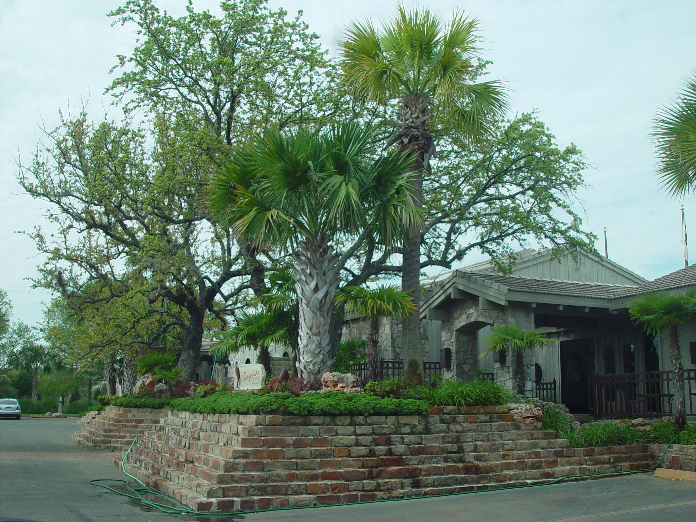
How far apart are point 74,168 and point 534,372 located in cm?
1361

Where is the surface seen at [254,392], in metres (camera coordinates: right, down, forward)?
(-1.62, 2.29, 10.45)

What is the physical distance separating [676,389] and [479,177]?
24.9 feet

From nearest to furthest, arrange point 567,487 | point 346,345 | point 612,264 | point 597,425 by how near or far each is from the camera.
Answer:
1. point 567,487
2. point 597,425
3. point 346,345
4. point 612,264

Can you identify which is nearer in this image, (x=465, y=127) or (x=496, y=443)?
(x=496, y=443)

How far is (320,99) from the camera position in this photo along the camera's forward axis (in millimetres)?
16422

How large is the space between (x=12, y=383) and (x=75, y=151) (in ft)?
155

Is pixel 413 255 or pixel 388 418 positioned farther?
pixel 413 255

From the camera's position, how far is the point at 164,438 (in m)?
12.2

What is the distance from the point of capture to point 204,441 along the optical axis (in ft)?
33.8

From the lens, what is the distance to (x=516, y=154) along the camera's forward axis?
1655 centimetres

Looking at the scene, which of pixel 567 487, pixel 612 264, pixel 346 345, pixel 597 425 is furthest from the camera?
pixel 612 264

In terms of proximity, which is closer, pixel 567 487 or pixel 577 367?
pixel 567 487

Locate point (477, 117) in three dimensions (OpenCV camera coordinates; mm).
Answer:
(2730, -3016, 12656)

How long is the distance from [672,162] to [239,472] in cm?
855

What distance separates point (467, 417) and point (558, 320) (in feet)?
23.0

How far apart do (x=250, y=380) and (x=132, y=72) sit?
9993 mm

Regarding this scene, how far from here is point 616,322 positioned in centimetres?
1623

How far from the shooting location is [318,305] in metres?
11.5

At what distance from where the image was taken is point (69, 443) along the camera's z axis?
66.6 feet

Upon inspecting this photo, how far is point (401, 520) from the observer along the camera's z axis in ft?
25.2

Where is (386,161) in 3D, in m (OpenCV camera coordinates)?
(0.77, -1.98, 11.95)

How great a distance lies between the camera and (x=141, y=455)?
43.4ft
